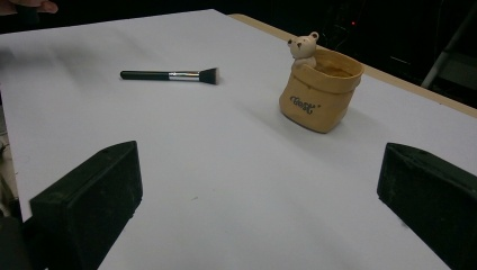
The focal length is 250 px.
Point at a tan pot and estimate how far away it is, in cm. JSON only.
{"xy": [315, 98], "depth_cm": 27.3}
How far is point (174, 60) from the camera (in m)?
0.432
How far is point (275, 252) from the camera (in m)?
0.187
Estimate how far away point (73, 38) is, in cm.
47.2
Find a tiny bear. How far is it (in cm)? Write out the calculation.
Location: (302, 44)
Opposite edges: (301, 64), (303, 36)
Span in the image = √((303 - 301)² + (64 - 36)²) = 28 px
Real span ≈ 2.9 cm
Depth = focal length · real span / span in the image = 250 · 2.9 / 28 = 25.9 cm
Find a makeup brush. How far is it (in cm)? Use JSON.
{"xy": [206, 75], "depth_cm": 37.0}
